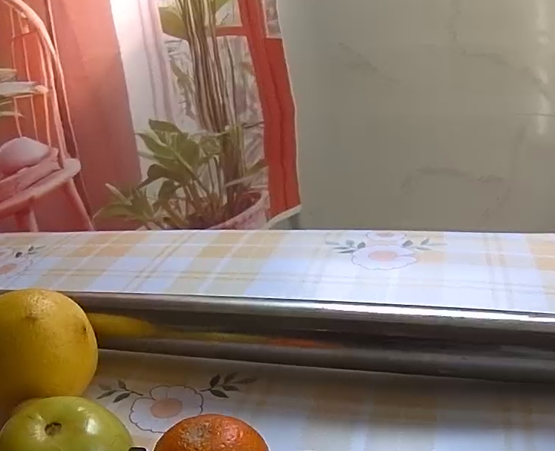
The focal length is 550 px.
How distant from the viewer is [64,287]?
33.7 cm

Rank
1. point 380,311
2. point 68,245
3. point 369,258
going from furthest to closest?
point 68,245
point 369,258
point 380,311

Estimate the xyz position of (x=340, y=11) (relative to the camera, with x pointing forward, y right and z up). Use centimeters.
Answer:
(119.5, 14.8, 49.1)

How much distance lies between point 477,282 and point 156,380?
0.175 m

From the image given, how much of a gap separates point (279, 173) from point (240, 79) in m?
0.224

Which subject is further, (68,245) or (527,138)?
(527,138)

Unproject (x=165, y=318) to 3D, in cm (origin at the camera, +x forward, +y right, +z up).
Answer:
(23.8, -4.9, -4.0)

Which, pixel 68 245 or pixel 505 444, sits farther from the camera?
pixel 68 245

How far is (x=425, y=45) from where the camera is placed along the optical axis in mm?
1184

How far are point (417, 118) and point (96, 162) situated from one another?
2.406ft

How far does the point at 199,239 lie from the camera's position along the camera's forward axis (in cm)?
38.9

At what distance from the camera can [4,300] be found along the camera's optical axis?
210mm

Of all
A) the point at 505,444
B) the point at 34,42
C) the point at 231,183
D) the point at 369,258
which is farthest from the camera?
the point at 231,183

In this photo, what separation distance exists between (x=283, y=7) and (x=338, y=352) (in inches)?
44.90

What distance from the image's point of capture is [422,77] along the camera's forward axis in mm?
1213

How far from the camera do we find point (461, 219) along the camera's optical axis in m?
1.307

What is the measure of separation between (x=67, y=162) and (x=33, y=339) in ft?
2.289

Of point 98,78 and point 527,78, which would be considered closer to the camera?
point 98,78

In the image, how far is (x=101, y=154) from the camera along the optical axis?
0.885m

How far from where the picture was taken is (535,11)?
1.094 metres

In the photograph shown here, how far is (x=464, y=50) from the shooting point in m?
1.167

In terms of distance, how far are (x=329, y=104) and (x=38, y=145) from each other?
0.698 metres

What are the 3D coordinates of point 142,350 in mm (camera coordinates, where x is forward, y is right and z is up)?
(244, -62, -56)
